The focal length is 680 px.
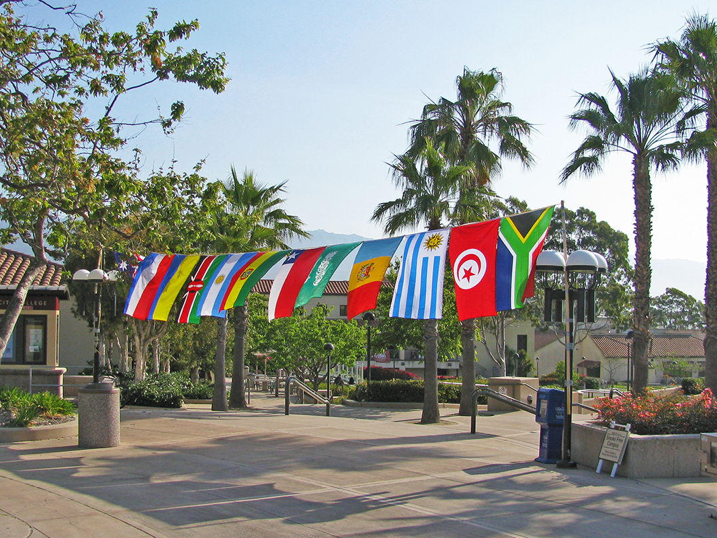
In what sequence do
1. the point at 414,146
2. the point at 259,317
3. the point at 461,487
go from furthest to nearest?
the point at 259,317 > the point at 414,146 > the point at 461,487

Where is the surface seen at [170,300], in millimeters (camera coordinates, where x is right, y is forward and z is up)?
(-4224, 15015, -716)

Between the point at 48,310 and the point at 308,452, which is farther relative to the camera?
the point at 48,310

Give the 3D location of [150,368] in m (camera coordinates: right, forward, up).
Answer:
(-11.98, 38.55, -5.76)

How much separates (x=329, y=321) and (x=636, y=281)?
23439 mm

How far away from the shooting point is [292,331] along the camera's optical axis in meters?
39.2

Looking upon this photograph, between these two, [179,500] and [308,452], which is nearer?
[179,500]

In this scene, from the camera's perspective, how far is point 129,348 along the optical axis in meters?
34.4

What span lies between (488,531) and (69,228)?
10.5 metres

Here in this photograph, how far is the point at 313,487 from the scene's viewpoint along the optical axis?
955 cm

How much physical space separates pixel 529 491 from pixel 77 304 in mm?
25250

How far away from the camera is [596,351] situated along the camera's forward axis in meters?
69.2

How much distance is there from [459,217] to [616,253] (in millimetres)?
40616

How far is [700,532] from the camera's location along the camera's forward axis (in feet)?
25.2

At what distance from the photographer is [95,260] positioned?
25190 mm

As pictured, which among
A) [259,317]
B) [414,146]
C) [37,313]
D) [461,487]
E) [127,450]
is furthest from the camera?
[259,317]

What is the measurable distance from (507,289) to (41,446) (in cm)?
891

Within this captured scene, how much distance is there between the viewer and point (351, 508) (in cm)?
846

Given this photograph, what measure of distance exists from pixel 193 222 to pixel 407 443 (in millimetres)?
6290

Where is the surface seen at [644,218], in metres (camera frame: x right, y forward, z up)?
(8.78, 21.27, 1.56)

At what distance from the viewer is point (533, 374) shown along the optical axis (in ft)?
212

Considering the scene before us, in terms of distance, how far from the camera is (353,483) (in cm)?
986
